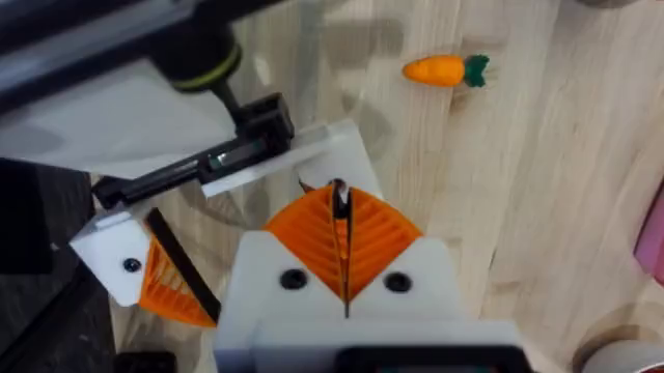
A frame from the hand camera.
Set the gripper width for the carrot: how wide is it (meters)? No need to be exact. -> 0.03 metres.
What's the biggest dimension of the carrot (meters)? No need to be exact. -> 0.07 metres.
